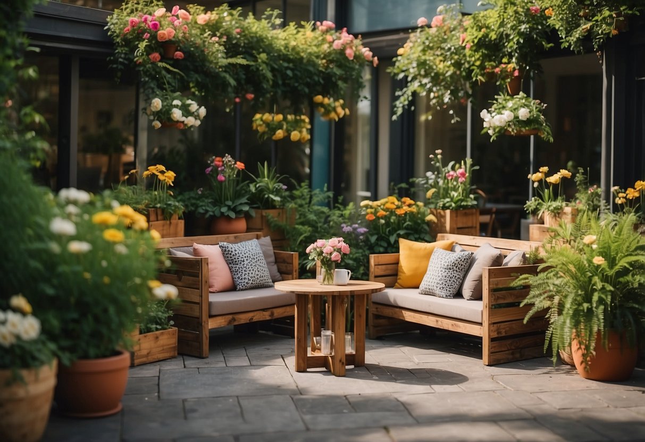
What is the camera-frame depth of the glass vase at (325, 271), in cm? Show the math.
Edge pixels: (320, 261), (320, 284)
Real size across the view ≈ 16.3 cm
Size in pixels = 284 − 261 = 23 px
Focal length ≈ 780 px
Distance from the camera = focal length × real size ÷ size in pixels = 780 × 16.3 ÷ 23 = 552.8 cm
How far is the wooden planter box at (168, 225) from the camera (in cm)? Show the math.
Edge pixels: (149, 223), (184, 223)
Real size across the view ≈ 29.9 cm
Size in pixels = 184 − 149 = 35 px
Distance from the camera = focal length × real size ÷ size in pixels = 780 × 29.9 ÷ 35 = 666.3 cm
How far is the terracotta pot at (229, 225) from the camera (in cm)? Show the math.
Edge pixels: (211, 226), (246, 224)
Real size across the view ≈ 32.9 cm
Size in pixels = √((246 − 211)² + (226 − 224)²) = 35 px
Distance from the camera = focal length × real size ÷ size in pixels = 780 × 32.9 ÷ 35 = 733.2 cm
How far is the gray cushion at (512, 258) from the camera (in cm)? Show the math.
Edge pixels: (503, 259), (526, 258)
Real size across the view ≈ 17.4 cm
Size in pixels = √((526 − 503)² + (259 − 258)²) = 23 px
Distance from the camera = focal length × real size ÷ size in pixels = 780 × 17.4 ÷ 23 = 590.1 cm
